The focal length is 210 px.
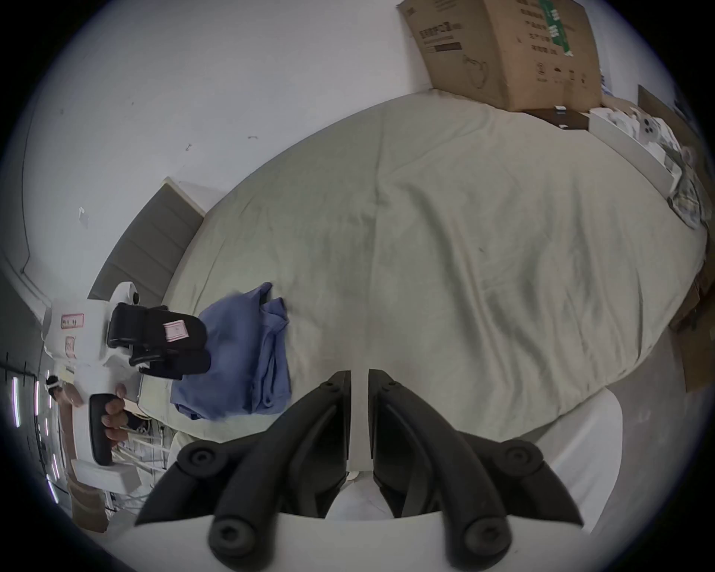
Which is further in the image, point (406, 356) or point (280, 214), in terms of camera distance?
point (280, 214)

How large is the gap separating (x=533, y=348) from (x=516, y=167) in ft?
0.935

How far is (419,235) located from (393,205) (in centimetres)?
7.9

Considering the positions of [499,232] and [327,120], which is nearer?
[499,232]

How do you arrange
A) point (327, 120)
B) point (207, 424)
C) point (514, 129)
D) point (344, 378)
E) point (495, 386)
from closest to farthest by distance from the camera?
point (344, 378) → point (495, 386) → point (207, 424) → point (514, 129) → point (327, 120)

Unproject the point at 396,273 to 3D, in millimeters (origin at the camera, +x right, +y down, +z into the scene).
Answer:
(45, -15, 237)

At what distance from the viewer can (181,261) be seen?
2.647 ft

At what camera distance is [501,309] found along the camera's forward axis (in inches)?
6.62

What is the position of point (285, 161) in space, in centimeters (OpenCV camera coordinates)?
(-29.3, -51.0, 73.8)

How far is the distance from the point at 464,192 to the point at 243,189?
0.949 m

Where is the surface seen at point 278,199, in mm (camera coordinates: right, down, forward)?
(-213, -235, 516)

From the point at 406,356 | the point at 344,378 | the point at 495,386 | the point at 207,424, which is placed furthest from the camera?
the point at 207,424

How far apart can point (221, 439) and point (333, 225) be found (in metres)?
0.388

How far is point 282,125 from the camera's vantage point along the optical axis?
0.811 meters

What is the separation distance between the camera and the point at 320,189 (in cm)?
43.2

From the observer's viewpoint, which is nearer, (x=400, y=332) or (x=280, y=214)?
(x=400, y=332)

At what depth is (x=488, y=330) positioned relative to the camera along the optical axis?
0.544 ft

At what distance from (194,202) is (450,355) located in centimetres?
152.8

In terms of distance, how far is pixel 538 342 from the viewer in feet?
0.450

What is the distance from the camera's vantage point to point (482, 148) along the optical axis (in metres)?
0.295

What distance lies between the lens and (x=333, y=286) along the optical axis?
0.877ft

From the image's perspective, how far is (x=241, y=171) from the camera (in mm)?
965

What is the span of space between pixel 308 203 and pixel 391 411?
0.428 metres
